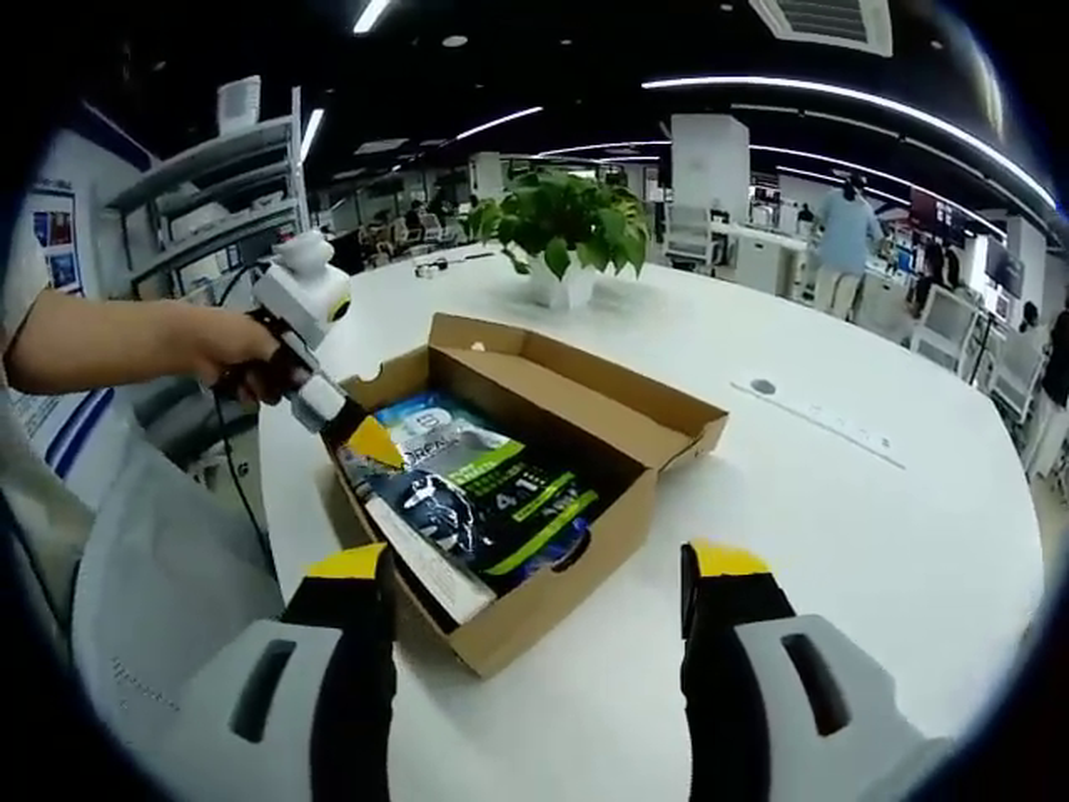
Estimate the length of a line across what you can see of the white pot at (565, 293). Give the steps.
True size ≈ 13.7 cm
Opposite edges: (530, 281), (593, 281)
Size in the image = 593 - 530 = 63 px
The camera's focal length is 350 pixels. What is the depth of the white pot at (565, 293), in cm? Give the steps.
Distance = focal length · true size / size in the image = 350 · 13.7 / 63 = 76.1 cm
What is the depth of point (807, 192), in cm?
392.1
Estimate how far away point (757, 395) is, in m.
0.41
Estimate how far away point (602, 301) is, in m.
0.76
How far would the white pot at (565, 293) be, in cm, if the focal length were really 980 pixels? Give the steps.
Distance = focal length · true size / size in the image = 980 · 13.7 / 63 = 213.1 cm
